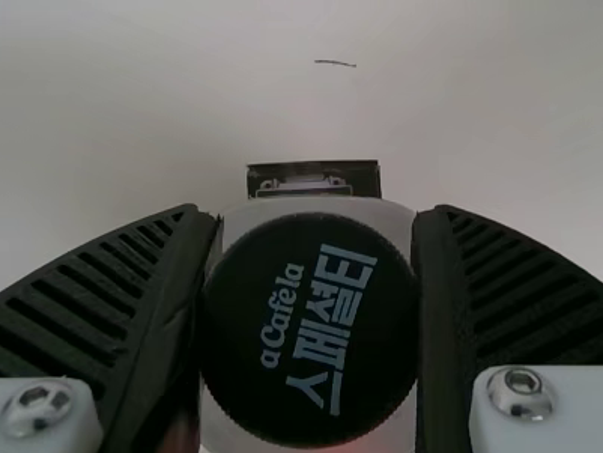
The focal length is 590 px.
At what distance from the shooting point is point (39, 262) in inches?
11.85

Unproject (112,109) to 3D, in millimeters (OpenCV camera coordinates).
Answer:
(-99, -62, 313)

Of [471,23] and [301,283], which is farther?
[471,23]

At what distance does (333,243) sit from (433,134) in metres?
0.243

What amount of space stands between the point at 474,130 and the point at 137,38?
7.68 inches

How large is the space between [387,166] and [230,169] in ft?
0.280

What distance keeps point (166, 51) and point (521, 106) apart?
207mm

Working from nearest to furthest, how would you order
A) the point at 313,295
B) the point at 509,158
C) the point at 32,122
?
1. the point at 313,295
2. the point at 32,122
3. the point at 509,158

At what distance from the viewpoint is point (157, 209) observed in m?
0.308

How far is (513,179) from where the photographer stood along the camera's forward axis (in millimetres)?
330

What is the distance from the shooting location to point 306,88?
1.062ft

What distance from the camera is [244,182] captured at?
31.6cm

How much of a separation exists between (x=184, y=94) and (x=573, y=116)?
0.229 m

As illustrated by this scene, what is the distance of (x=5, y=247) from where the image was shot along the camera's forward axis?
0.984ft

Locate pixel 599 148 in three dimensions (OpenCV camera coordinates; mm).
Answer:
(181, -47, 338)

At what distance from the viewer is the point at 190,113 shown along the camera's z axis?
1.038 feet

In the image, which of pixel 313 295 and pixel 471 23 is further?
pixel 471 23

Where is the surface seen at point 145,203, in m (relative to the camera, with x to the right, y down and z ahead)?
(-0.079, -0.012, 0.308)

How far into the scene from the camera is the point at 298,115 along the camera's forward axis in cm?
32.2

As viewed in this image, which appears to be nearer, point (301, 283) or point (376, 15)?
point (301, 283)

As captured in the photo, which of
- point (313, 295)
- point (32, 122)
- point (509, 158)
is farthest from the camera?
point (509, 158)

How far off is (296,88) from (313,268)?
237 mm

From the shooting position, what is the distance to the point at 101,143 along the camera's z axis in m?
0.310
